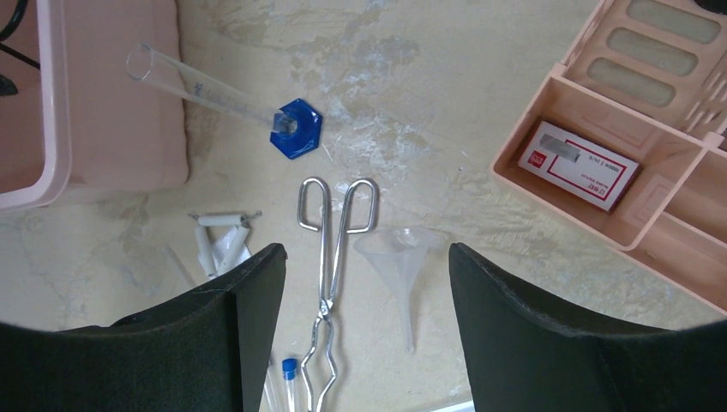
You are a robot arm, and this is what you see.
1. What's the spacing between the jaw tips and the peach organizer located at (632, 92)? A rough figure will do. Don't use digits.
twenty-four centimetres
